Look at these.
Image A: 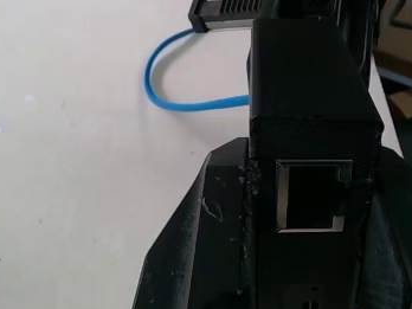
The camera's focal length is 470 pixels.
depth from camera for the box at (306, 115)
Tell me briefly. 71 millimeters, roughly.
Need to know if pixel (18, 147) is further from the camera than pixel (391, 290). yes
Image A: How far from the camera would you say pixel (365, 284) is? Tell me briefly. Estimated at 78 millimeters.
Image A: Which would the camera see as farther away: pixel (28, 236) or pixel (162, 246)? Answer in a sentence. Pixel (28, 236) is farther.
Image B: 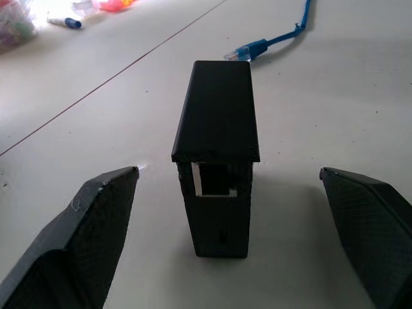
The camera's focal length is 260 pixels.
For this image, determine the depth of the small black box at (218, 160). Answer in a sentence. That's 71 millimeters.
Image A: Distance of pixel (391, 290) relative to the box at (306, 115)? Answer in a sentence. That's roughly 28 millimeters.
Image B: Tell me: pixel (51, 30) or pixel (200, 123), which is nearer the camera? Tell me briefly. Pixel (200, 123), I think.
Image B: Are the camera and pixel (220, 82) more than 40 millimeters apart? yes
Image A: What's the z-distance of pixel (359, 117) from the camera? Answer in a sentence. It's about 70 millimeters away.
